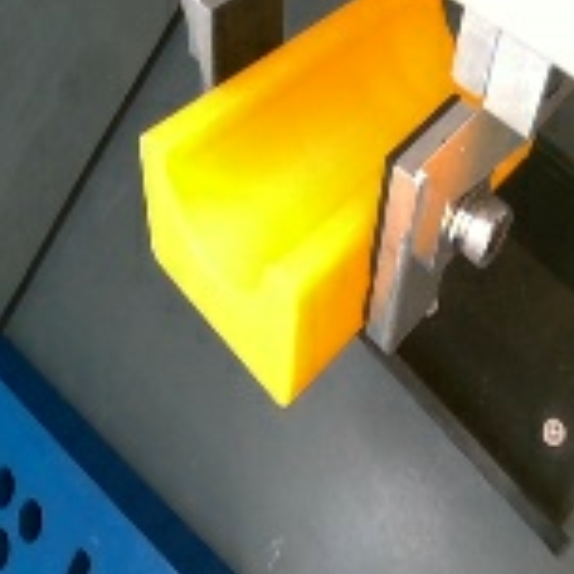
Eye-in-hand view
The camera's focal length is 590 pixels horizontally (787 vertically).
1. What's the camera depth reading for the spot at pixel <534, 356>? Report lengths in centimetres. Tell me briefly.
It's about 28.7 cm away.
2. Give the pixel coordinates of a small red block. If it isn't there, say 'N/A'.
N/A
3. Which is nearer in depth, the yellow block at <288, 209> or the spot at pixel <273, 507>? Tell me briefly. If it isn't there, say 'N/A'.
The yellow block at <288, 209>, by the look of it.
